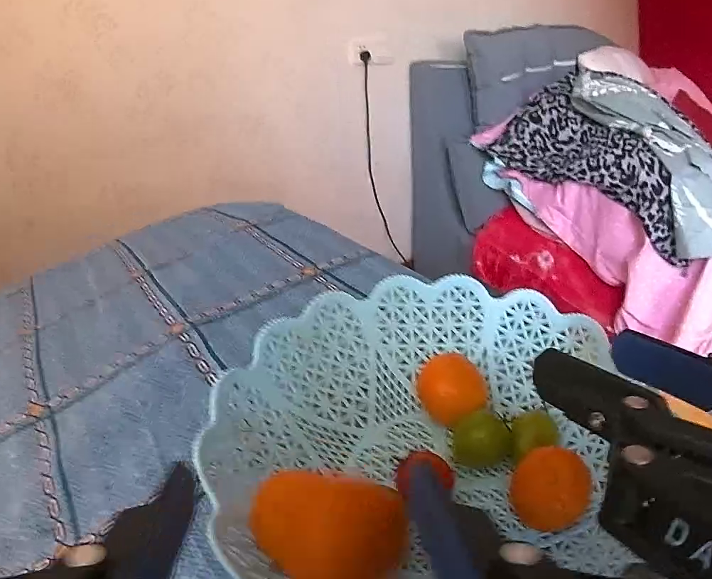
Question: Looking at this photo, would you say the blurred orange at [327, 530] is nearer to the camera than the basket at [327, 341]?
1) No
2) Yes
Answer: 2) Yes

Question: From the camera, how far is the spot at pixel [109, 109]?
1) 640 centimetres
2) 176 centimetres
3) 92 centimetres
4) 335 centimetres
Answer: 3) 92 centimetres

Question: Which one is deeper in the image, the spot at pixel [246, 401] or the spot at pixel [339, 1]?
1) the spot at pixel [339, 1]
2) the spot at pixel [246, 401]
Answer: 1) the spot at pixel [339, 1]

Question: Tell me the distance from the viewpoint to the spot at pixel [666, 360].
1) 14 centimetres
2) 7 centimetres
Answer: 1) 14 centimetres

